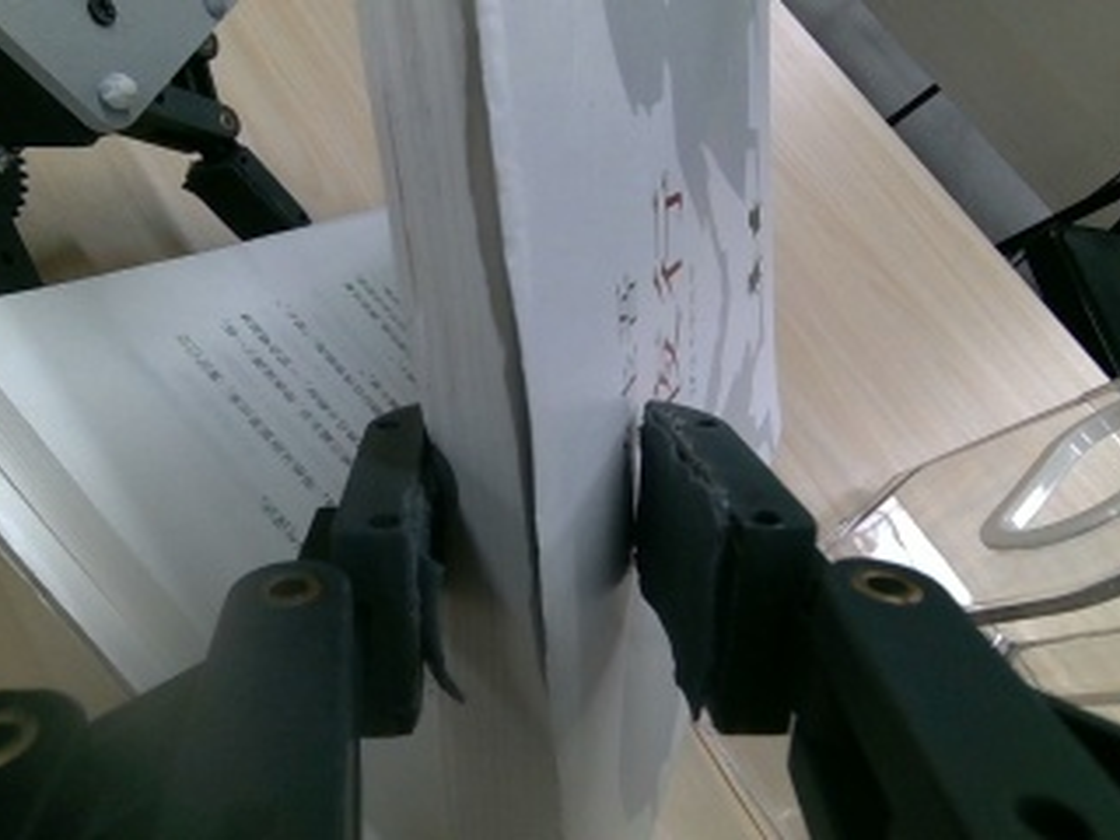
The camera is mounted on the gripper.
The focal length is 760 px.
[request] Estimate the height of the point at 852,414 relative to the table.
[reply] roughly 0.000 m
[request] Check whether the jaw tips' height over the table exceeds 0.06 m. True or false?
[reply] true
